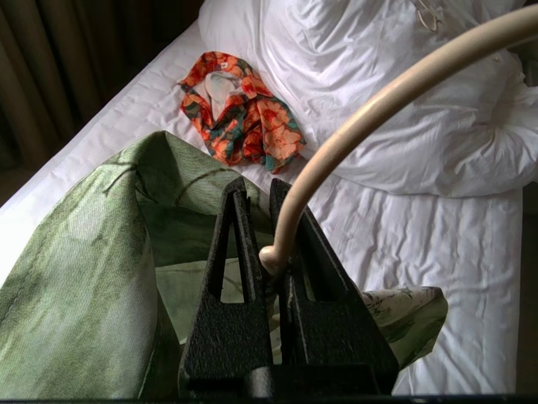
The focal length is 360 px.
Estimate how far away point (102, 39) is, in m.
1.71
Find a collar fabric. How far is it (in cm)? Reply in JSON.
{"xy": [242, 119], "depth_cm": 93.1}
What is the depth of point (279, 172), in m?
0.98
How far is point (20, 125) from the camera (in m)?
1.49
